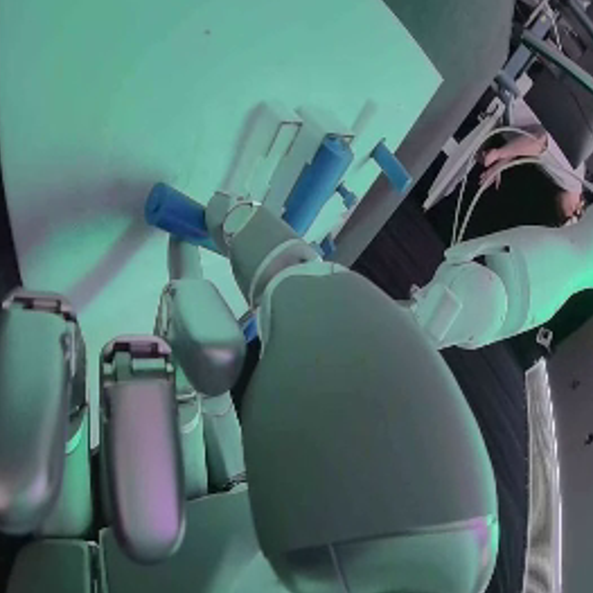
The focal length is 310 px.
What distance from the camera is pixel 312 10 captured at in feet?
0.360

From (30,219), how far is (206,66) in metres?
0.075

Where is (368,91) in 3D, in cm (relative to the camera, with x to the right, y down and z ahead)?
(5.4, -11.7, 19.8)

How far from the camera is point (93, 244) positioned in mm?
108

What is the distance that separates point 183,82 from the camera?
9.2cm

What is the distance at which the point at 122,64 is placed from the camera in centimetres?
7.0

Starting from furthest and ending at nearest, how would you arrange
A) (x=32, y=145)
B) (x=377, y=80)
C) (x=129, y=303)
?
(x=377, y=80) > (x=129, y=303) > (x=32, y=145)

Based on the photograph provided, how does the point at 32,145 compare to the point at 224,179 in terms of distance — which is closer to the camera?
the point at 32,145

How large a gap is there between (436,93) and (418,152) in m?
0.152

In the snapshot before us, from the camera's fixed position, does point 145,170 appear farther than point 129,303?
No

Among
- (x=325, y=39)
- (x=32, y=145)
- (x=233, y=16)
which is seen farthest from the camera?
(x=325, y=39)

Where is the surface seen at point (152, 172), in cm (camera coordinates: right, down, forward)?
(-5.7, -4.1, 11.0)

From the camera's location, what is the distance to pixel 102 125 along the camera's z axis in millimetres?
78

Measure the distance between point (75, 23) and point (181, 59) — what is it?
1.50 inches

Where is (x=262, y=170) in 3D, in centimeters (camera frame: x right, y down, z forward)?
(-1.7, -5.2, 15.1)

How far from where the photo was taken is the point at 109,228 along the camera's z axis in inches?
4.33

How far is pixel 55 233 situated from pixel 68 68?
5.1 centimetres

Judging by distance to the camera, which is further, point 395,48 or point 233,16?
point 395,48

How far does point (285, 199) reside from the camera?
0.183 m

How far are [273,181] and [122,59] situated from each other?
0.345 feet

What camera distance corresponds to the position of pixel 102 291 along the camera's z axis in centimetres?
13.2

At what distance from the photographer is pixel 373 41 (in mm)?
158
